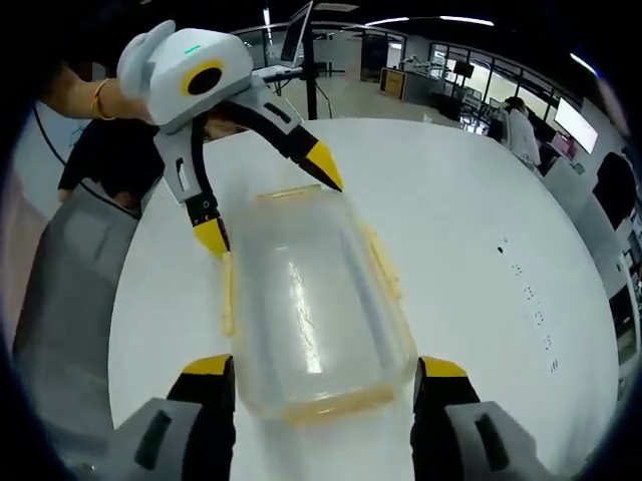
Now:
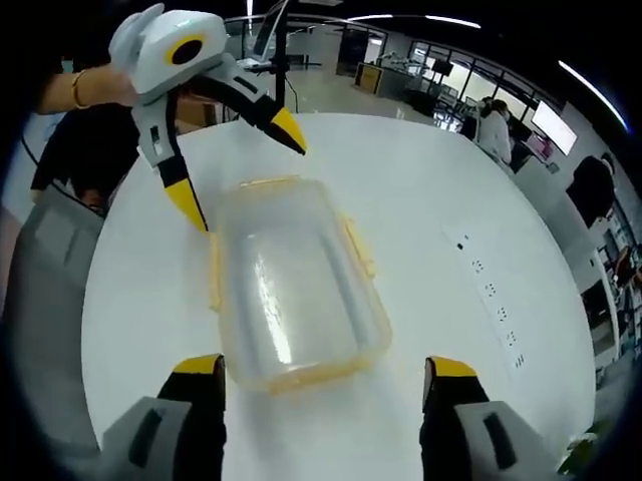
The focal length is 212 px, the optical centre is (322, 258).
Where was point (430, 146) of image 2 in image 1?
[463, 150]
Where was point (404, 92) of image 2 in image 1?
[429, 96]
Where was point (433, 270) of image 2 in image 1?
[477, 273]
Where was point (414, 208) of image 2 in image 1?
[455, 212]
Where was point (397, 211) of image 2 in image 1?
[440, 215]
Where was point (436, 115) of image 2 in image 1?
[463, 119]
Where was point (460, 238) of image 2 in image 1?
[499, 242]
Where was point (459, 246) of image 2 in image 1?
[499, 249]
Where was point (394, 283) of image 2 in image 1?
[441, 286]
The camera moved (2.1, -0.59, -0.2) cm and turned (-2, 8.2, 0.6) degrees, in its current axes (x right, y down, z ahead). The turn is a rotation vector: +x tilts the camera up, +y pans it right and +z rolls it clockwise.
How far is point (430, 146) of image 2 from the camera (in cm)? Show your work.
In image 1: (463, 150)
Lens distortion: too large to triangulate
Depth ≈ 47.9 cm
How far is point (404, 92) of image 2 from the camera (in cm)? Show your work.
In image 1: (429, 96)
Lens distortion: too large to triangulate
Depth ≈ 325.4 cm
